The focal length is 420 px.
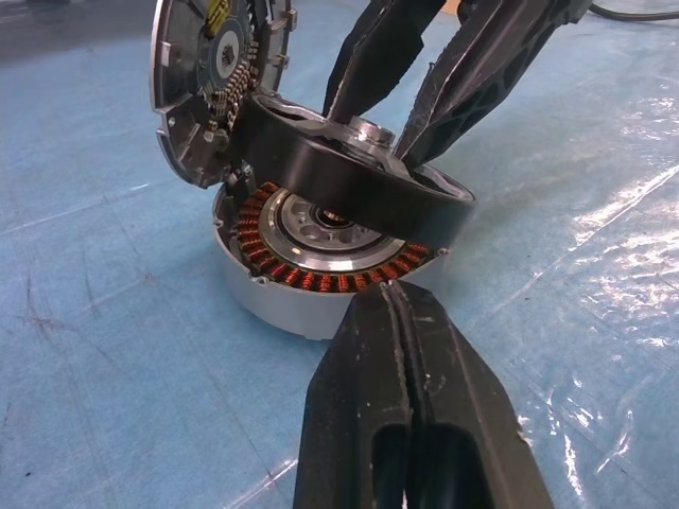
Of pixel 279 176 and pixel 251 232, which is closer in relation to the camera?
pixel 279 176

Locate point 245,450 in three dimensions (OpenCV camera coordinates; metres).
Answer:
(-0.030, 0.061, 0.130)

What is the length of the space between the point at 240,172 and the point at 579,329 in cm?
14.8

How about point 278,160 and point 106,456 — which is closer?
point 278,160

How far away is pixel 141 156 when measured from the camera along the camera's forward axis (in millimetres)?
252

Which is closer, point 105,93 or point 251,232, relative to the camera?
point 251,232

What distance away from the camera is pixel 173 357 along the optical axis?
15.3 cm

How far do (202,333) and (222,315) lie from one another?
11 millimetres

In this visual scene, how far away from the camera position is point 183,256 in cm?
19.0

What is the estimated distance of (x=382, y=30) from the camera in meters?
0.14

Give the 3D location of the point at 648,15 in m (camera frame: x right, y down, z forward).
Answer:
(0.292, -0.230, 0.394)

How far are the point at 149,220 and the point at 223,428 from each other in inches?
4.72

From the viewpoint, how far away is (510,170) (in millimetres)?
234

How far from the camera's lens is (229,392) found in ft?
0.47

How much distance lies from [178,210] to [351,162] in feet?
0.46

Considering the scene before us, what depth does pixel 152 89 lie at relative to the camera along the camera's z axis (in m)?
0.11

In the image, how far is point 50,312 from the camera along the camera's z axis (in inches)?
6.64

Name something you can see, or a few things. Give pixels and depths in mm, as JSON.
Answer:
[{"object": "motor housing", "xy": [277, 310], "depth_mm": 140}, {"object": "lid", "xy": [208, 86], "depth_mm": 138}]
